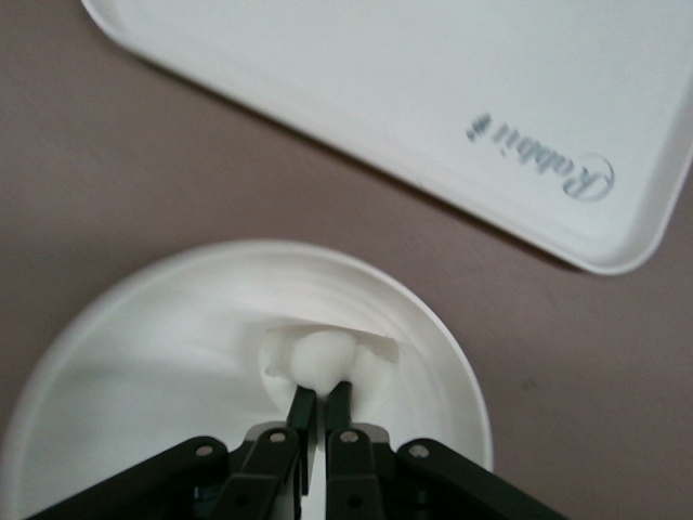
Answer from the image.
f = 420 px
What depth does the camera see the bun at pixel (326, 359) at?
(A) 10.4 cm
(B) 27.3 cm
(C) 16.8 cm
(D) 44.4 cm

C

If you measured from the camera, how much farther would the spot at (563, 420) be than the spot at (264, 46)?
(A) 0.7 cm
(B) 3.2 cm
(C) 1.5 cm
(D) 7.0 cm

B

Is the spot at (517, 51) nearer the camera than the spot at (181, 414), or is it the reverse?
(A) the spot at (517, 51)
(B) the spot at (181, 414)

B

Say which is more distant from the camera: the spot at (20, 177) or the spot at (596, 446).
(A) the spot at (596, 446)
(B) the spot at (20, 177)

A

Taking 9 cm as the threshold, is the spot at (427, 74) beyond it from the camera?
(A) No
(B) Yes

B

Not the pixel distance, the real one: how far is the spot at (181, 414) from the bun at pixel (326, 359)?
(A) 1.5 cm
(B) 7.1 cm
(C) 3.3 cm
(D) 0.7 cm

B

If you stretched a string from the spot at (596, 446) straight to the spot at (563, 420), how long would it be?
(A) 2.5 cm
(B) 5.4 cm
(C) 25.2 cm
(D) 11.7 cm

A

